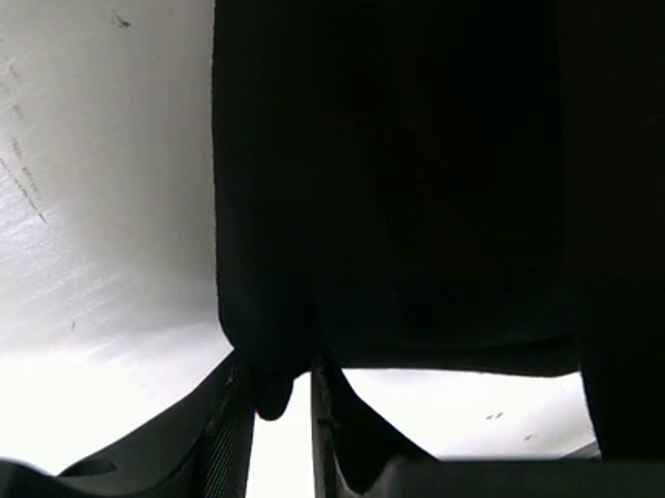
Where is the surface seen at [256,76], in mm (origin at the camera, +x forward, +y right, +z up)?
(113, -14, 32)

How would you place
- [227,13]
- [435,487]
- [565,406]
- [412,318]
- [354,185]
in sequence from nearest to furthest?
1. [435,487]
2. [227,13]
3. [354,185]
4. [412,318]
5. [565,406]

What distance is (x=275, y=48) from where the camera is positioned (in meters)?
0.110

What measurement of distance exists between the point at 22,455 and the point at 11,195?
0.088 metres

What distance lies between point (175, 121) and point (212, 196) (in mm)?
20

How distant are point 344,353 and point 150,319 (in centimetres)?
5.2

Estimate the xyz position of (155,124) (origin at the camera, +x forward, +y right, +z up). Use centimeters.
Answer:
(11.7, -3.4, 2.4)

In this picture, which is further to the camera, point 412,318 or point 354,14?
point 412,318

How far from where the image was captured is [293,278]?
141 millimetres

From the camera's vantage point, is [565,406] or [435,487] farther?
[565,406]

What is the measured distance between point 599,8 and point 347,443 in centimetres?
9.1

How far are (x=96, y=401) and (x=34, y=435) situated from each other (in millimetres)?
20

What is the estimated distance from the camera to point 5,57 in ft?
0.328

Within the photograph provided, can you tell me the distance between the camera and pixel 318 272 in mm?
142

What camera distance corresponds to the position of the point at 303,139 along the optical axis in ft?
0.400

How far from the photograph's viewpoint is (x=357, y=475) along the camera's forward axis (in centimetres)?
7.0

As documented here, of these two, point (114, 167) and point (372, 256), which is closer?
point (114, 167)

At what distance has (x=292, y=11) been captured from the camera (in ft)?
0.350

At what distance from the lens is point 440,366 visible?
176 mm

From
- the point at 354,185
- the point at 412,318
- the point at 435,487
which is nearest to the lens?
the point at 435,487

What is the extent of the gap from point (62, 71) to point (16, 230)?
0.117 feet

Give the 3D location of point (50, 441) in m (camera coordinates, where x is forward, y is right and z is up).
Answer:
(0.164, -0.080, -0.054)

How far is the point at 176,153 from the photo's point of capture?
0.123 m
